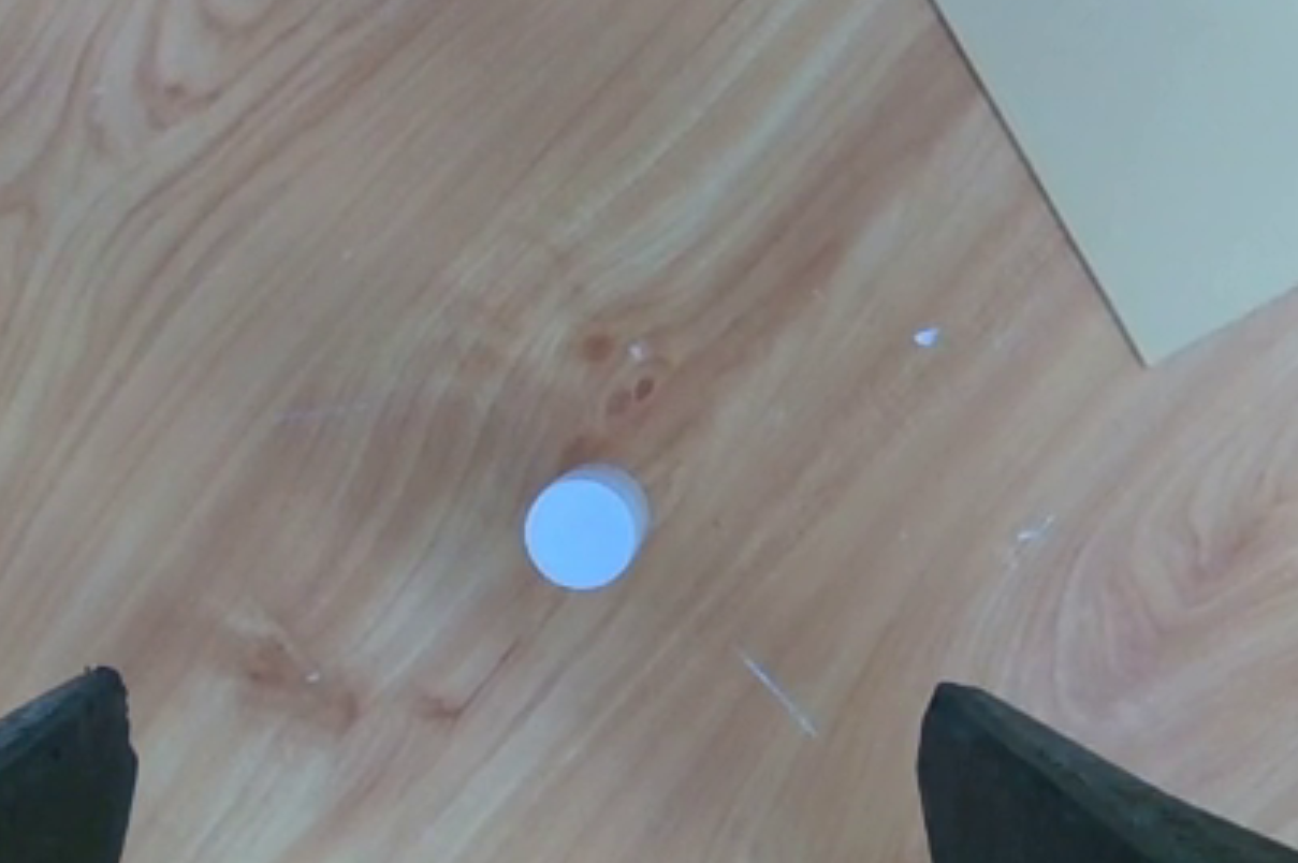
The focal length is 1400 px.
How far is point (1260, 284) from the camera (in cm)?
23.2
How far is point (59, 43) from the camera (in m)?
0.261
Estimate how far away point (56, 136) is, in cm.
26.5
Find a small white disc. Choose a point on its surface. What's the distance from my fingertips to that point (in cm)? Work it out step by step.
Where the fingertips would meet: pixel (524, 712), depth: about 14.9 cm
Small white disc: pixel (584, 529), depth: about 24.3 cm
Forward = object depth - fingertip depth = 24.3 - 14.9 = 9.4 cm
Right of the fingertips: about 1.0 cm
Down from the fingertips: about -2.1 cm
Distance = sqrt(forward^2 + right^2 + down^2) = sqrt(9.4^2 + 1.0^2 + (-2.1)^2) = 9.7 cm
